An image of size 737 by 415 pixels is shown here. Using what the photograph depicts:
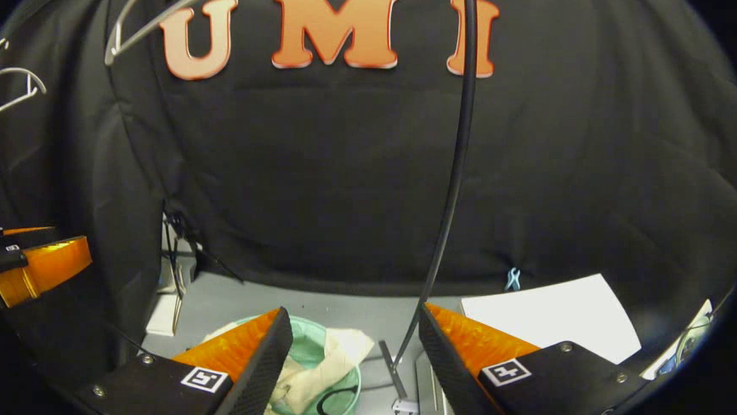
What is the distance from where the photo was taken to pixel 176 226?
1083mm

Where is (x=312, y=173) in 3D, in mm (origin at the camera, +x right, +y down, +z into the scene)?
(-201, -139, 952)

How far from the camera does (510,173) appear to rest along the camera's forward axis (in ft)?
3.170

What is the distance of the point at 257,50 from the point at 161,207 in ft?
2.945

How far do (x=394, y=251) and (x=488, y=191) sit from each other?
0.509 meters

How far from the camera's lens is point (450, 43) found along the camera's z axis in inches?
26.01

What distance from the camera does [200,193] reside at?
1028 millimetres

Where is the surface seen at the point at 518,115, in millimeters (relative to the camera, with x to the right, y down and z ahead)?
(545, -358, 817)

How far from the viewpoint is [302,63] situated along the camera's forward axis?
27.29 inches

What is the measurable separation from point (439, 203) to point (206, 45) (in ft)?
3.535

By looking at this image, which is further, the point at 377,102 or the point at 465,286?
the point at 465,286

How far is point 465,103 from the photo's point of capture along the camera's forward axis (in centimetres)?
36.5

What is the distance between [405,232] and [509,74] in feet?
2.673

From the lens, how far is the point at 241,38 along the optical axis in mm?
619

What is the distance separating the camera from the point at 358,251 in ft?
4.011

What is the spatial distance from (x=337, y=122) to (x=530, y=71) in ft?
2.345

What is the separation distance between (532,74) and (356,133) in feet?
2.246

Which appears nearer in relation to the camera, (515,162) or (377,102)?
(377,102)

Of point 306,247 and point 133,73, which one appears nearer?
point 133,73

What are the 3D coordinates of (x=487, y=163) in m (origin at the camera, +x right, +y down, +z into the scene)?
(0.449, -0.177, 0.938)

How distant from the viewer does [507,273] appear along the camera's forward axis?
1.374m
